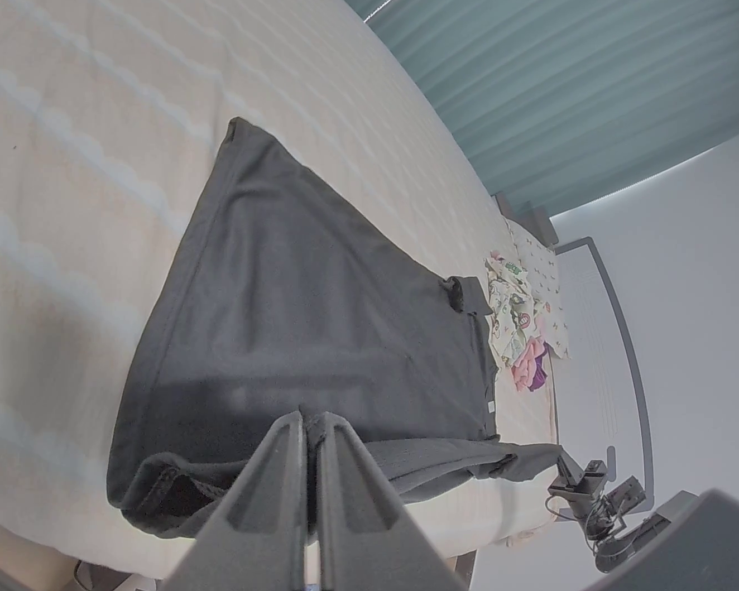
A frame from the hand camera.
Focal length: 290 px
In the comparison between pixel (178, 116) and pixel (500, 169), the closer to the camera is pixel (178, 116).
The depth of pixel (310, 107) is 33 cm.
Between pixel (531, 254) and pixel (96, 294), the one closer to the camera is pixel (96, 294).
